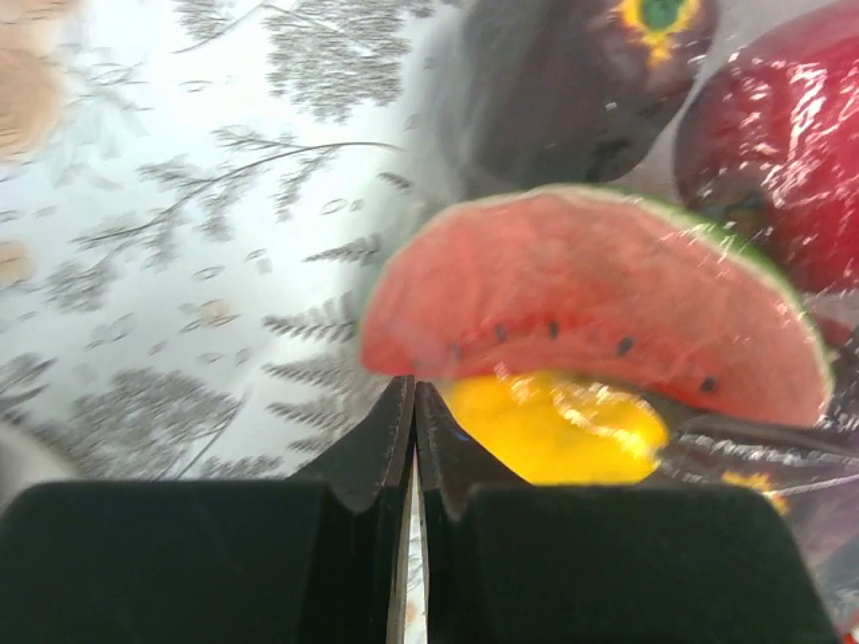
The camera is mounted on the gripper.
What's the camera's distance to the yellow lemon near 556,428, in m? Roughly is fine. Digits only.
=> 0.17
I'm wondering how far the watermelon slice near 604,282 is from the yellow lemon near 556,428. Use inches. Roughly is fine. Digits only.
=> 2
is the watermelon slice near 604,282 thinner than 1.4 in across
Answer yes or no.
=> No.
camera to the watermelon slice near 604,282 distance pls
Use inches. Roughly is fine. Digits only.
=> 6
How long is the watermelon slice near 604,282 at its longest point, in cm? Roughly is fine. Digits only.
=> 12
